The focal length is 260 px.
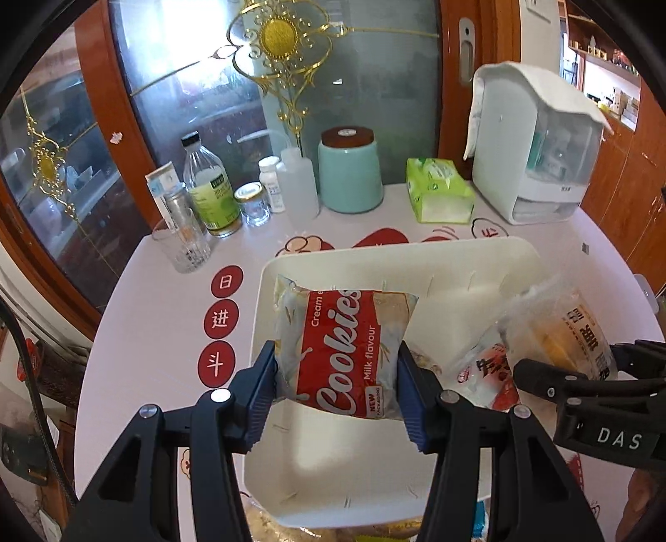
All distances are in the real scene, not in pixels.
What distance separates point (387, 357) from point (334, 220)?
358 millimetres

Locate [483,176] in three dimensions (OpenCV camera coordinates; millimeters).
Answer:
(297, -207, 404)

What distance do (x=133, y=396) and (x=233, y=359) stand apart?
177 millimetres

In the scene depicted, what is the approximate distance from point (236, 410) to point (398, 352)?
0.071 m

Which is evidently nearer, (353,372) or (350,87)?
(353,372)

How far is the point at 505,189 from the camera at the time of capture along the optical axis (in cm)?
34.9

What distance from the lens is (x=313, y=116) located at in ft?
1.332

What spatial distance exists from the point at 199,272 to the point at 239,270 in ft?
0.265

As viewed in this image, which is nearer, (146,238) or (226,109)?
(226,109)

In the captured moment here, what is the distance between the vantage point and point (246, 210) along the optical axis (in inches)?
17.04

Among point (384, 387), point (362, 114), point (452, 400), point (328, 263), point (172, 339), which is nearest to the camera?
point (452, 400)

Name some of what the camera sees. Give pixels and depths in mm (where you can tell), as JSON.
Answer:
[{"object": "white plastic bin", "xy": [375, 258], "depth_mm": 265}, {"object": "glass tumbler", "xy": [183, 246]}, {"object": "teal canister", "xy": [350, 170], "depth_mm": 375}, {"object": "white appliance", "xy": [537, 149]}, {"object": "green tissue pack", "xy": [436, 187], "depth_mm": 362}]

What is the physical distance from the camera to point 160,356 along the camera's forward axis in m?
0.296

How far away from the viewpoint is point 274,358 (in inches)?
4.03

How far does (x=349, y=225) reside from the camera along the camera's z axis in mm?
422

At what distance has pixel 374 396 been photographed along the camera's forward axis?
0.097m

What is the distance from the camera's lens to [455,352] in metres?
0.261

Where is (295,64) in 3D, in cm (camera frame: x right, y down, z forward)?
(-6.2, -37.2, 31.6)
